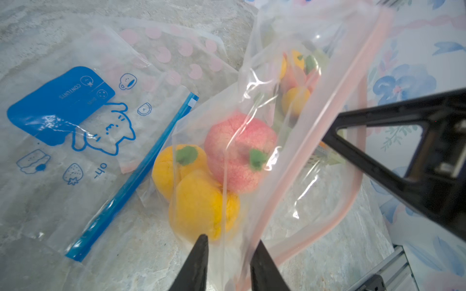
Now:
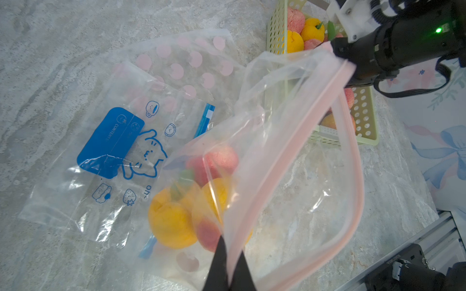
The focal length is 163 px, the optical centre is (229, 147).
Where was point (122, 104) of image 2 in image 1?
[92, 67]
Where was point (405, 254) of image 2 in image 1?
[370, 284]
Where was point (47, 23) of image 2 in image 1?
out of view
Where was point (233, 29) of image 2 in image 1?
[225, 40]
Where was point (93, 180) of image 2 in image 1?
[24, 142]
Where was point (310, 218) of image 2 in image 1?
[284, 234]
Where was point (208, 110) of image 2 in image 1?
[191, 99]
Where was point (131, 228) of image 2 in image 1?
[63, 215]
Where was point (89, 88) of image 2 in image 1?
[53, 40]
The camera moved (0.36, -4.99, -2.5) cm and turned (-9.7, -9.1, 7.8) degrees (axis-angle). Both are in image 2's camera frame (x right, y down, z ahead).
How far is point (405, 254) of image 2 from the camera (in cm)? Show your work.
Match in image 1: (370, 284)
Lens distortion: small, but non-square pixels can throw off triangulation
Depth by eye ≈ 37.2 cm
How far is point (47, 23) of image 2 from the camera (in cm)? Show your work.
Match in image 1: out of view, so can't triangulate
Depth by eye ≈ 24.0 cm
